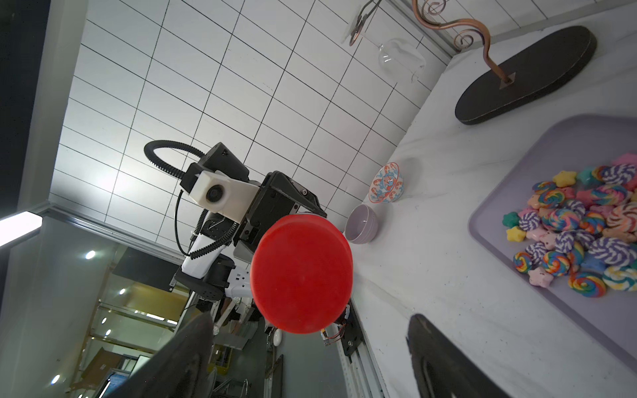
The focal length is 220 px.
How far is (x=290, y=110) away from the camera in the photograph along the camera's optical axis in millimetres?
721

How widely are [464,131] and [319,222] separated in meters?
0.552

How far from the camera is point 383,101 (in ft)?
2.461

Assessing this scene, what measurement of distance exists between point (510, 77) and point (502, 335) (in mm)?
446

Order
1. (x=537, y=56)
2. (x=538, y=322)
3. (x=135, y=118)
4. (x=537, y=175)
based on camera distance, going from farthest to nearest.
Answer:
1. (x=135, y=118)
2. (x=537, y=56)
3. (x=537, y=175)
4. (x=538, y=322)

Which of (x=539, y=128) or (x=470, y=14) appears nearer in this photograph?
(x=539, y=128)

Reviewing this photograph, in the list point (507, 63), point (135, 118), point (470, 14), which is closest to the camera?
point (507, 63)

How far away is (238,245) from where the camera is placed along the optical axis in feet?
0.878

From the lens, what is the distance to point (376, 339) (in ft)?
1.637

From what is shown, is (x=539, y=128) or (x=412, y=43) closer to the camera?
(x=539, y=128)

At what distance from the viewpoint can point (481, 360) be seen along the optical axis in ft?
1.037

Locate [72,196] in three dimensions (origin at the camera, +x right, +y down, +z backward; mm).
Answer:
(-771, -7, -723)

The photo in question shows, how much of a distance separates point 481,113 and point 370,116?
34.1cm

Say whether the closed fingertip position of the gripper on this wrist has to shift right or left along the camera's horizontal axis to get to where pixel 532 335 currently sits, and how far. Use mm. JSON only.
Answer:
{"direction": "right", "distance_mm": 282}

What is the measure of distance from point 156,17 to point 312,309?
0.814m

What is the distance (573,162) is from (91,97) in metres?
1.077

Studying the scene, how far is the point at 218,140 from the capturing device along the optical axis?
72.5cm

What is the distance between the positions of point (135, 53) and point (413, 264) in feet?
2.928

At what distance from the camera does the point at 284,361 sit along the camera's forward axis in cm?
82.9

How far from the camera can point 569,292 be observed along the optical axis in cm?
26.6

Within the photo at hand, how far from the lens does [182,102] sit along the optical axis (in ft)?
2.217

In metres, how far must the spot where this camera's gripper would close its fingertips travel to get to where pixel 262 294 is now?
0.044

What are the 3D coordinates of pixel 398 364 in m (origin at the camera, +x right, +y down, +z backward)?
(0.172, 0.296, -0.426)

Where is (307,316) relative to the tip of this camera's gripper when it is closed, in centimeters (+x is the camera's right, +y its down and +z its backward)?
(-0.2, 1.3, -3.5)

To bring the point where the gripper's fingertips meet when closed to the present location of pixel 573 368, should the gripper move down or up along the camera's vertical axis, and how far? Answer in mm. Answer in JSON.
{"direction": "down", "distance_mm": 123}

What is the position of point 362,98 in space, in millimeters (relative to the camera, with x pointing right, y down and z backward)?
(175, -312, -737)

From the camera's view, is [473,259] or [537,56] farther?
[537,56]
